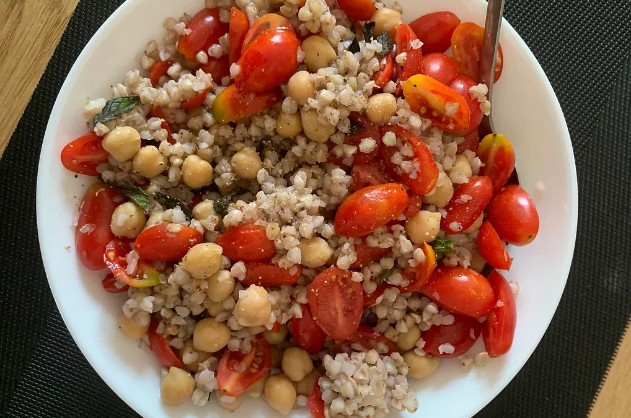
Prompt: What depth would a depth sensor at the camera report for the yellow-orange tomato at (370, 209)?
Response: 10.7 inches

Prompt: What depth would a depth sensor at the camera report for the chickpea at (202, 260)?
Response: 10.6 inches

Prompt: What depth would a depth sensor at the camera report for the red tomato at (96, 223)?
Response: 11.1 inches

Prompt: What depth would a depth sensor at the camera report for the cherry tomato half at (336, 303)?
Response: 11.1 inches

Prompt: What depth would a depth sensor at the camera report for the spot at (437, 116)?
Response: 11.1 inches

